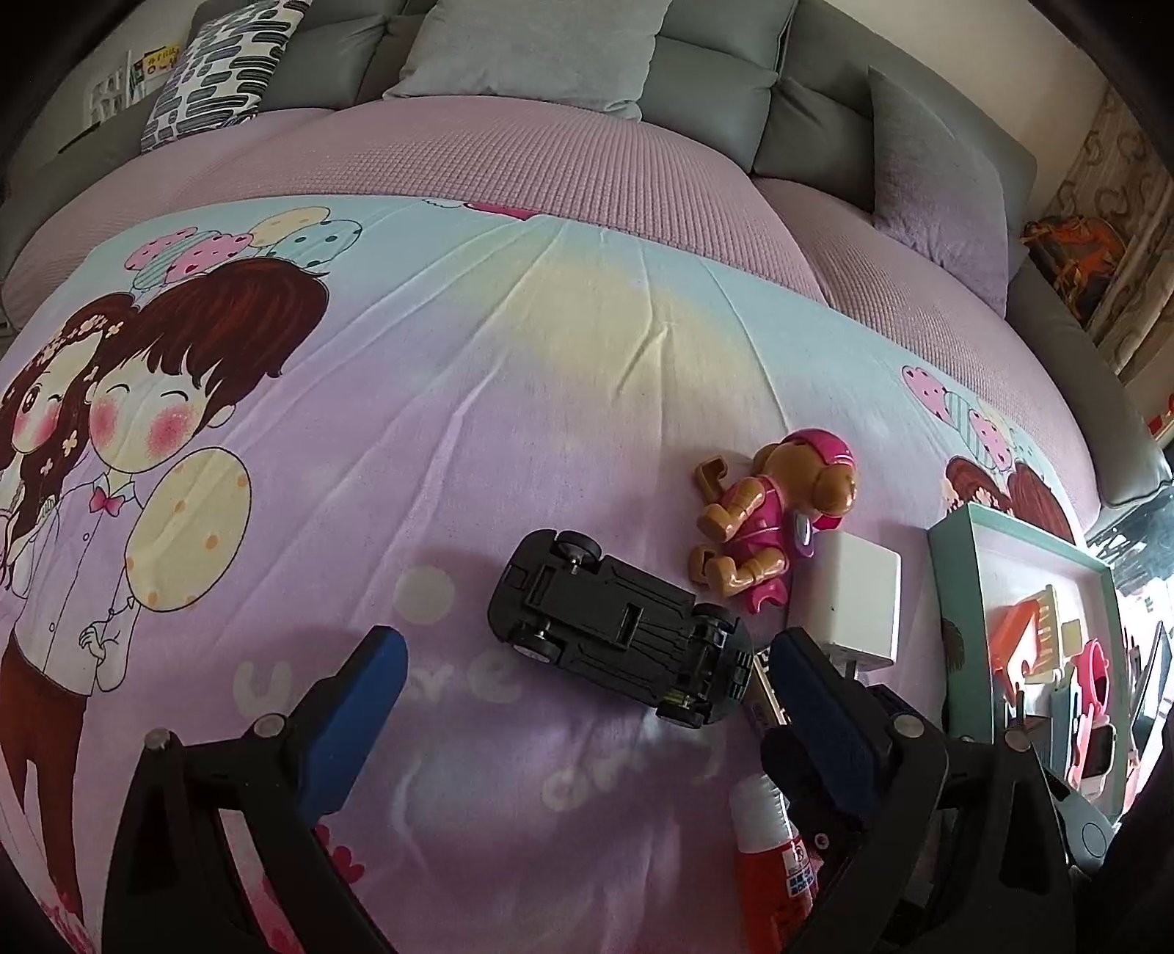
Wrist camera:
the black toy car at pixel (572,607) ↔ the cartoon-print blanket at pixel (283,425) distance = 0.126 metres
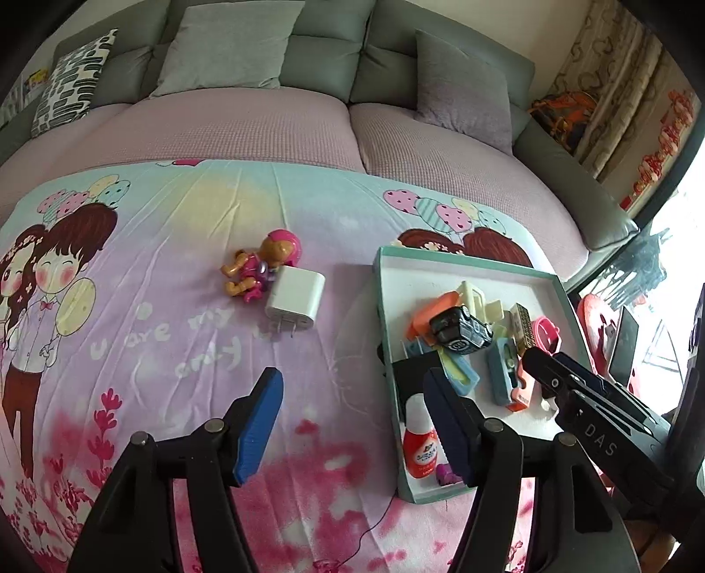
the glue bottle at pixel (419,444) ↔ the cartoon-print cloth at pixel (123,333) distance = 0.258 metres
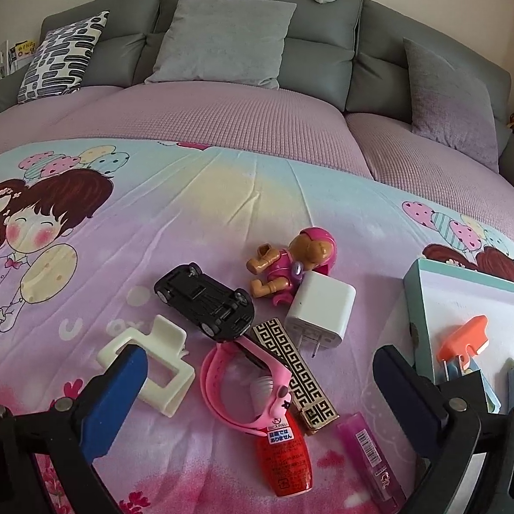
the blanket at pixel (49,255) ↔ the white charger at pixel (321,308) distance = 0.246 metres
